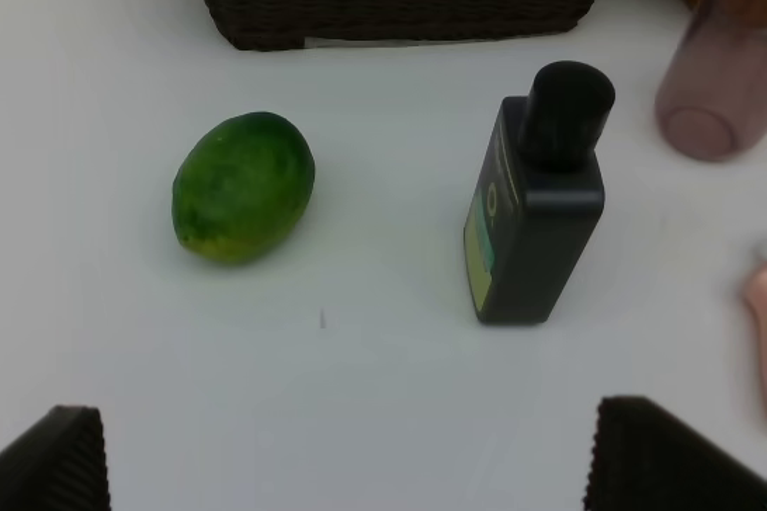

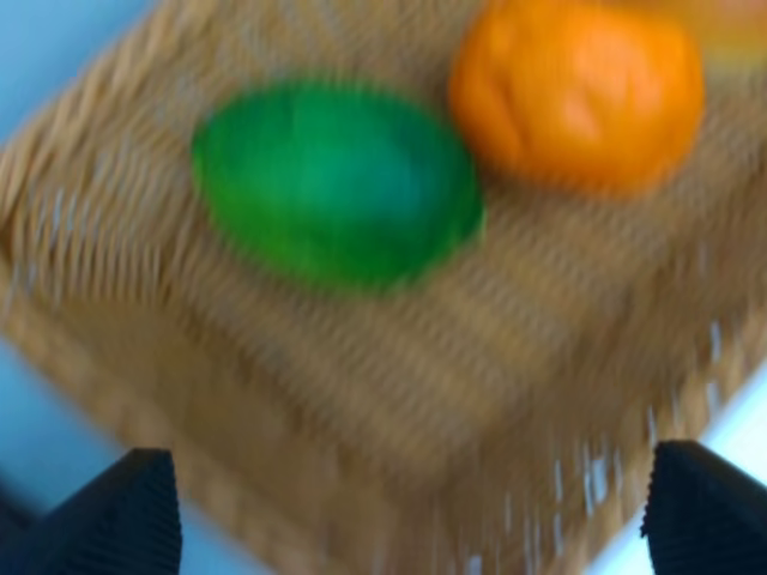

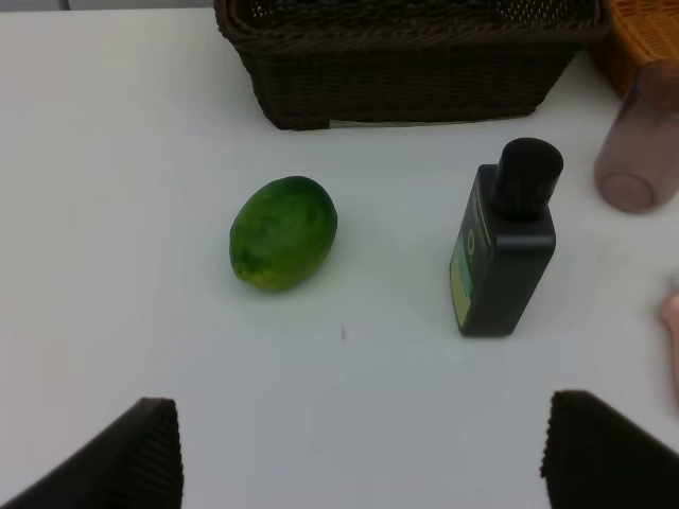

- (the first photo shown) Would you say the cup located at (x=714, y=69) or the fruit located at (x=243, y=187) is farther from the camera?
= cup
